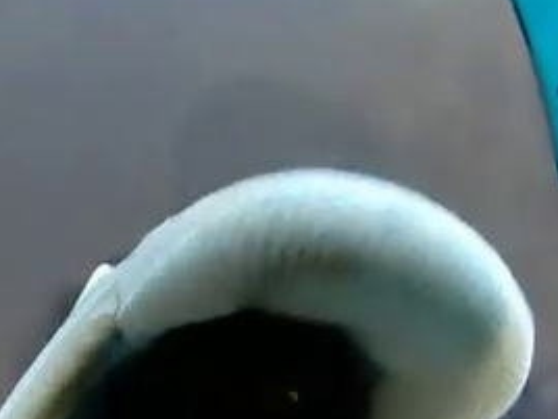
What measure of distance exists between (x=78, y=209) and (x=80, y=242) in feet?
0.041

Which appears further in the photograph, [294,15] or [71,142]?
[294,15]

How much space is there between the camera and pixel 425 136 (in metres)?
0.208

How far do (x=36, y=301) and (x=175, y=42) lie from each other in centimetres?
12.4

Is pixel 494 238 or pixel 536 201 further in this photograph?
pixel 536 201

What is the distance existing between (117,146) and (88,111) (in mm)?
20

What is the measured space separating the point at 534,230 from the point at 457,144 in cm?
6.5

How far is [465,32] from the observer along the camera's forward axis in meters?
0.258

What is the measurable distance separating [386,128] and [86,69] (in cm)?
13.7

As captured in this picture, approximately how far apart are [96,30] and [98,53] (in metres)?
0.014

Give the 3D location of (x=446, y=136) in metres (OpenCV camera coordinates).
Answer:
(0.087, -0.037, 0.213)

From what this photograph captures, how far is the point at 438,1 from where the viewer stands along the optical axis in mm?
262

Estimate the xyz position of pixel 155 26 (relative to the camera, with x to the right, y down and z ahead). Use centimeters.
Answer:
(-5.5, -8.4, 18.2)

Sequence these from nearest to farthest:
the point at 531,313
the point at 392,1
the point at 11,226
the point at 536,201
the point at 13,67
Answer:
1. the point at 11,226
2. the point at 13,67
3. the point at 531,313
4. the point at 536,201
5. the point at 392,1

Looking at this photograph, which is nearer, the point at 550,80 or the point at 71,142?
the point at 71,142

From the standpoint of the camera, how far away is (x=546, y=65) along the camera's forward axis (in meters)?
0.262

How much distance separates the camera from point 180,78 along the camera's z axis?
0.176 metres

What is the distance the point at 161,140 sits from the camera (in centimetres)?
16.3

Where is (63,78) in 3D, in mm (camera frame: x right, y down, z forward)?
(-88, -55, 159)

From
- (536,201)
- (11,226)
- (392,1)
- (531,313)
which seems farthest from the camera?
(392,1)

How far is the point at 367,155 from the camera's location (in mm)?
190

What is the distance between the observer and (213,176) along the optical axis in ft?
0.539

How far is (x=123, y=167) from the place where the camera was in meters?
0.154
